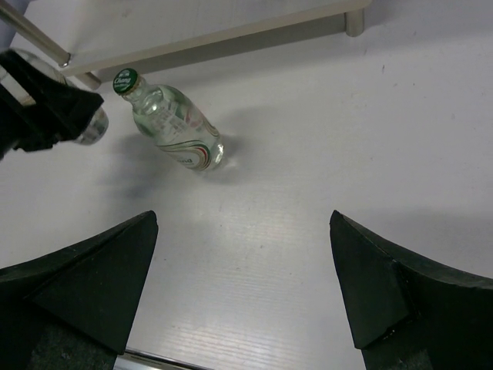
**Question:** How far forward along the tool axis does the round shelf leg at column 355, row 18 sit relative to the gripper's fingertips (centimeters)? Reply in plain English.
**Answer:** In the gripper's forward direction, the gap from the tips to the round shelf leg at column 355, row 18 measures 32.5 centimeters.

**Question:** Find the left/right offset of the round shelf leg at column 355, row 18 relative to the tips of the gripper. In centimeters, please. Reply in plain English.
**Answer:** With respect to the gripper tips, the lateral displacement of the round shelf leg at column 355, row 18 is 13.3 centimeters to the right.

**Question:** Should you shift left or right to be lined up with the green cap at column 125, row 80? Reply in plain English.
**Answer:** For alignment with the green cap at column 125, row 80, the direction of travel is left.

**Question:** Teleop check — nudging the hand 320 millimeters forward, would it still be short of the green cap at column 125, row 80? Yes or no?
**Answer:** No

